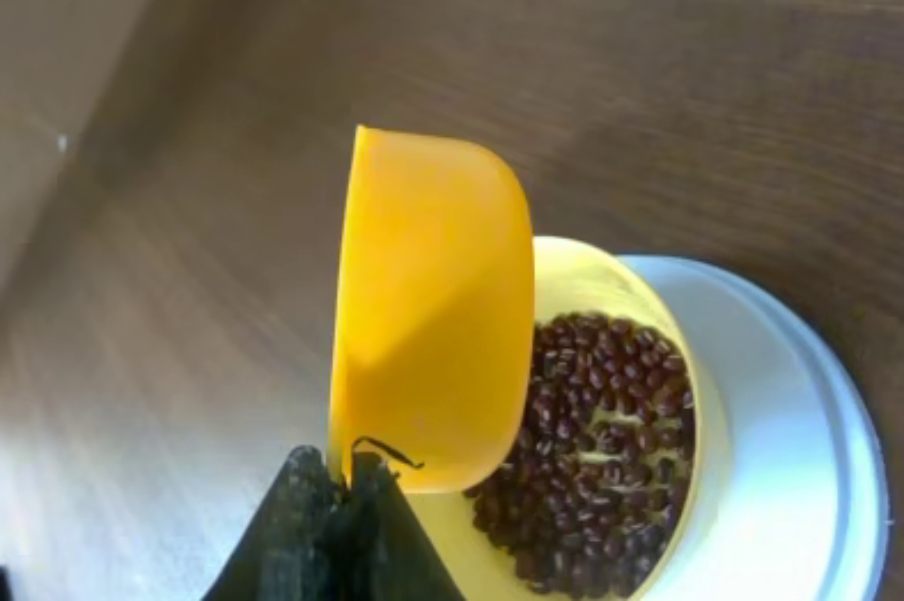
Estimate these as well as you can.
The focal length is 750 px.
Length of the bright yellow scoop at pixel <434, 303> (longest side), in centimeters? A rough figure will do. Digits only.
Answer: 6
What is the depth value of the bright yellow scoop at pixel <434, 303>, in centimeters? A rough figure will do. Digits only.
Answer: 11
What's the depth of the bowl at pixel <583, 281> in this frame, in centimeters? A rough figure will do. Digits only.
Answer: 24
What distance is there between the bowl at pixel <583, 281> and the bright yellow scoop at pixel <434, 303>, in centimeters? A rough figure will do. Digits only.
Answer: 15
